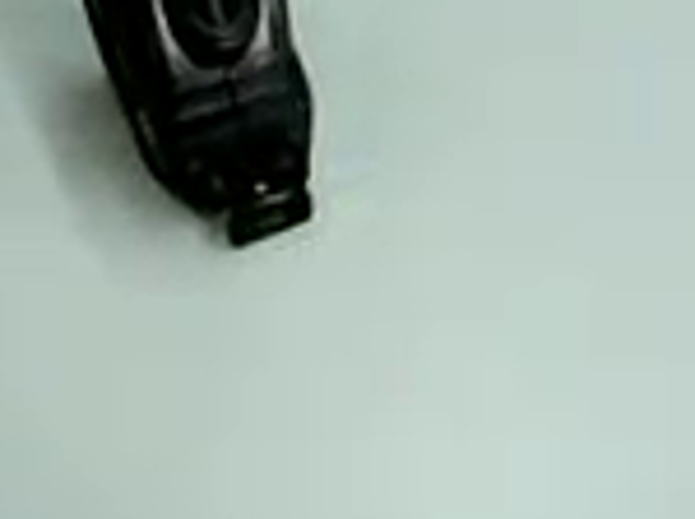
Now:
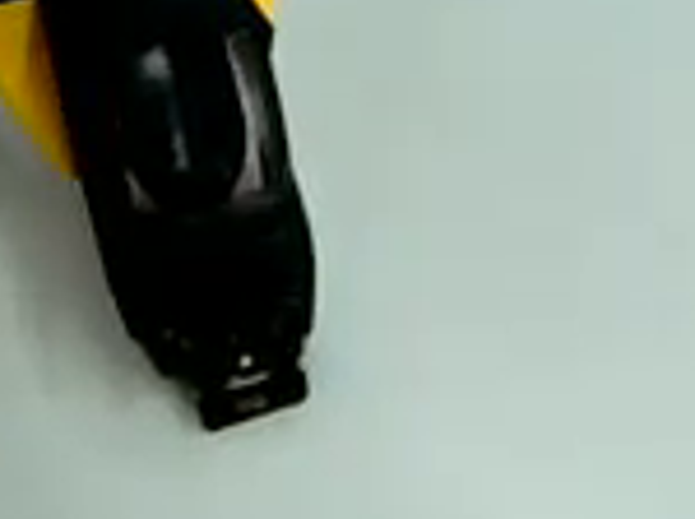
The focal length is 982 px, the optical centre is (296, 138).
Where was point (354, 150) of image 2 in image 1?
[319, 38]
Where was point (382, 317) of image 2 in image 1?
[363, 164]
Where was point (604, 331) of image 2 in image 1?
[545, 166]
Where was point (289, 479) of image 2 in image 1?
[309, 291]
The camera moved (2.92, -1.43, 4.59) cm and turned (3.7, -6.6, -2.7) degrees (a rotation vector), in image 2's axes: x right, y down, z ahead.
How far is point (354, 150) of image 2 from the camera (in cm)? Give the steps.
In image 1: (319, 38)
Lens distortion: small
Corrected for the turn = (319, 38) rotated by (-3.7, 6.6, 2.7) degrees = (436, 105)
Disparity in x = 436 − 354 = 82 px
Pixels from centre = 436 − 296 = 140 px
Depth = (focal length × move right − pixels from centre × move ahead) ÷ disparity = (982 × 2.92 − 140 × 4.59) ÷ 82 = (2867.44 − 642.6) ÷ 82 = 2224.84 ÷ 82 = 27.1 cm
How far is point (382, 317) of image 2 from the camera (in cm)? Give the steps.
In image 1: (363, 164)
Lens distortion: small
Corrected for the turn = (363, 164) rotated by (-3.7, 6.6, 2.7) degrees = (476, 234)
Disparity in x = 476 − 382 = 94 px
Pixels from centre = 476 − 296 = 180 px
Depth = (focal length × move right − pixels from centre × move ahead) ÷ disparity = (982 × 2.92 − 180 × 4.59) ÷ 94 = (2867.44 − 826.2) ÷ 94 = 2041.24 ÷ 94 = 21.7 cm
